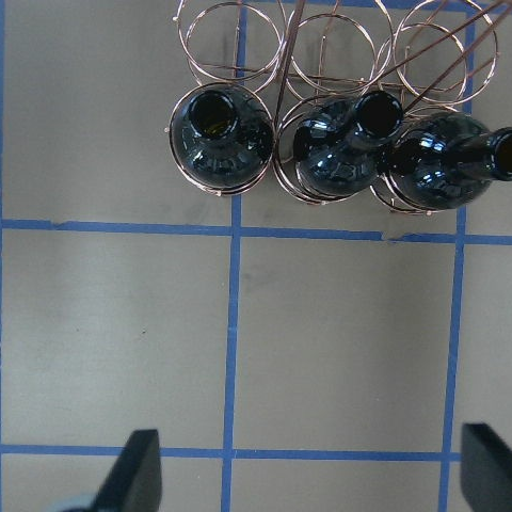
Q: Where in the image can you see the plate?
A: not in view
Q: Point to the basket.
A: [232, 36]
